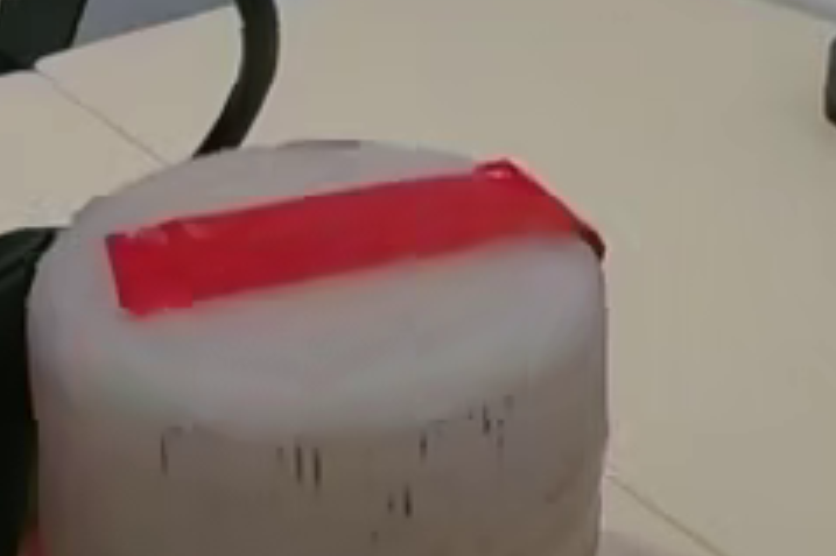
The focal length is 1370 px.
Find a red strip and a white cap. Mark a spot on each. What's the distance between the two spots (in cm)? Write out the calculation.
Red strip: pixel (257, 246), depth ≈ 8.8 cm
White cap: pixel (327, 487), depth ≈ 8.7 cm
Offset in the image plane ≈ 1.6 cm
Depth offset = 8.8 - 8.7 = 0.1 cm
Distance = sqrt(offset in the image plane^2 + depth offset^2) = sqrt(1.6^2 + 0.1^2) = 1.6 cm
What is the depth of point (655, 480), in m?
0.42
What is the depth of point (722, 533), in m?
0.40
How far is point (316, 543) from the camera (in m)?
0.09
